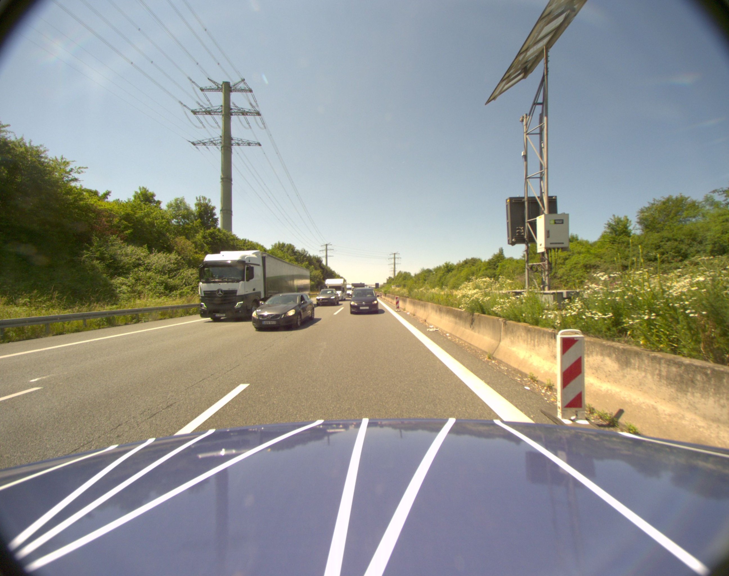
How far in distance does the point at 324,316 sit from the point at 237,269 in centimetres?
581

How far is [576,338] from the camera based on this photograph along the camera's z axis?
3.67 metres

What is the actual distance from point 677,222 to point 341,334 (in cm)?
3916

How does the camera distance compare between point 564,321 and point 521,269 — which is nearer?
point 564,321

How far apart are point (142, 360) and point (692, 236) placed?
38.7 m

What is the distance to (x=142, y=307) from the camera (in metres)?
15.5

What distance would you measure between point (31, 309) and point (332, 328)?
14.5 meters

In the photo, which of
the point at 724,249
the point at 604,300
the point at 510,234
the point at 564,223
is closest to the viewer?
the point at 604,300

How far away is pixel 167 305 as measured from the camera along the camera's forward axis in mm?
17051

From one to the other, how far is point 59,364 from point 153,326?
7.49 metres

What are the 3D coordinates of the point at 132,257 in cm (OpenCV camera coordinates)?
(-2000, -285, 2192)

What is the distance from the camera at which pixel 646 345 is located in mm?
2979

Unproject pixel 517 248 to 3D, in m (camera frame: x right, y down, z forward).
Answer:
(3.49, -0.97, 5.87)

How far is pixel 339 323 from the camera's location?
1243cm

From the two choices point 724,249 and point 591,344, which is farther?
point 724,249

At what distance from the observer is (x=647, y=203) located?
2918cm

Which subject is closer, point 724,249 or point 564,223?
point 564,223

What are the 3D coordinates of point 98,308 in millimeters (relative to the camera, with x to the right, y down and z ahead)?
(-15755, 1044, 15045)

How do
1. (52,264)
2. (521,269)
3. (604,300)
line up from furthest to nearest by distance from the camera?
(521,269) → (52,264) → (604,300)

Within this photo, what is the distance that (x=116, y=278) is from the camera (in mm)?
18806

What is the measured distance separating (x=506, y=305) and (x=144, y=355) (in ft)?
31.1

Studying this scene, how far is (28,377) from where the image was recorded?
5426 mm

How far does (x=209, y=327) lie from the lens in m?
12.3
